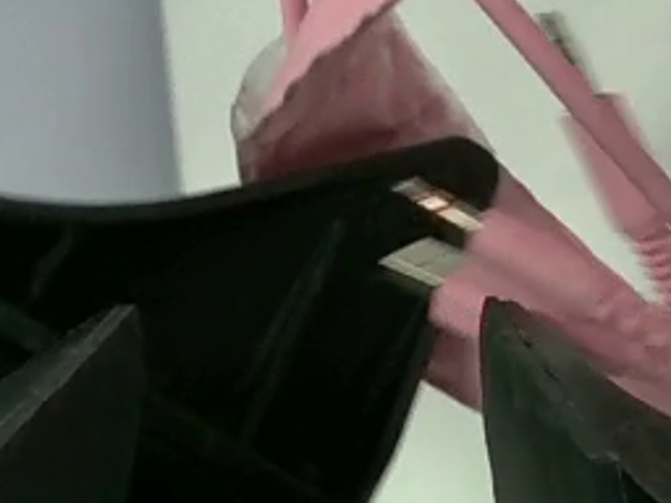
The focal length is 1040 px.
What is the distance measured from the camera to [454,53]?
379 mm

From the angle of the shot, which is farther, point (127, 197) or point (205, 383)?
point (127, 197)

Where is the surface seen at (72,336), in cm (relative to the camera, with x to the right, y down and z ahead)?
(-3.3, 1.1, 13.2)

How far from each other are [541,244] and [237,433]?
6.6cm

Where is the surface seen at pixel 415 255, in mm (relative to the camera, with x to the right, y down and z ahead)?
(15, 1, 189)

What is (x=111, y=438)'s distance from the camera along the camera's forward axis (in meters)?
0.128

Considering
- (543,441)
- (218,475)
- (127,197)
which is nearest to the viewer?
(543,441)

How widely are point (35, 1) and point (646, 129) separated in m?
0.492

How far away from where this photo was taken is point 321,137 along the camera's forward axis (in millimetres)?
188

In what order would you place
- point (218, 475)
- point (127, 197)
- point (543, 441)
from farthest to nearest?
point (127, 197), point (218, 475), point (543, 441)

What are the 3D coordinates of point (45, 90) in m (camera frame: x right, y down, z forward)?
(-0.189, -0.106, 0.675)

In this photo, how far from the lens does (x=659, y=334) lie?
0.185 meters

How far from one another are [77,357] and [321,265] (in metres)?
0.068

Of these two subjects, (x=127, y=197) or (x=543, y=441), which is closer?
(x=543, y=441)

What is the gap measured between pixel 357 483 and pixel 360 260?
39mm

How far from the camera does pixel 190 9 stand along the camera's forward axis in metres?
0.605

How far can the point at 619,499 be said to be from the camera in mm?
81

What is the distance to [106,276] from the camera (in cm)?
16.8

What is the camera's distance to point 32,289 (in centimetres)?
16.1

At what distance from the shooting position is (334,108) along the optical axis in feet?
0.614

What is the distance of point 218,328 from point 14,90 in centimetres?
53.9

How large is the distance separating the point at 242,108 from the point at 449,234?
0.146 feet
